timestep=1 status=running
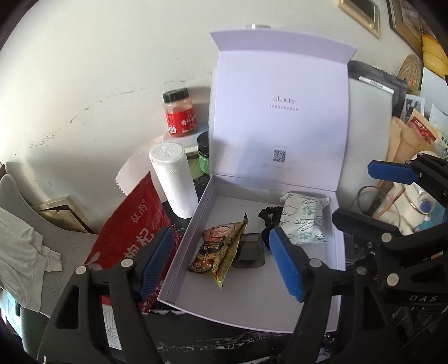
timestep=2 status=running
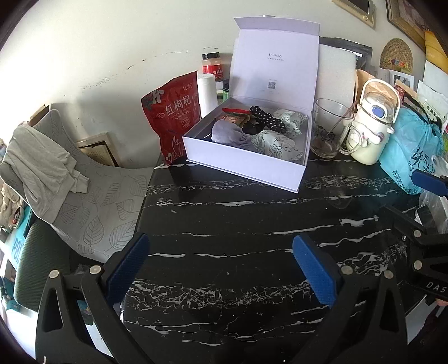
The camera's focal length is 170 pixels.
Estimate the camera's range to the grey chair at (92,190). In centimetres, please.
64.3 cm
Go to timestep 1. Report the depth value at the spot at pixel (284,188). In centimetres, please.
27.8 cm
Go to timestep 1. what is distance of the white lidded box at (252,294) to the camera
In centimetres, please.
20.2 cm
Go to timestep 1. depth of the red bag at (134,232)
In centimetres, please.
15.5 cm
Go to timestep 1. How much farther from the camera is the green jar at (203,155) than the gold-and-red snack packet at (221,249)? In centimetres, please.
15.2 cm
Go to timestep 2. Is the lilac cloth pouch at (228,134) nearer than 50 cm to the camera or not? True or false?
true
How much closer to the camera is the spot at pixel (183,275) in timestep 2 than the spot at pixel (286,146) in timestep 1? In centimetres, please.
5.7 cm
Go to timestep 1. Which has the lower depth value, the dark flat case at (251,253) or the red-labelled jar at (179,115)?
the dark flat case
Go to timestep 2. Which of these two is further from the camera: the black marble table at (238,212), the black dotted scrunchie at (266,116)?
the black dotted scrunchie
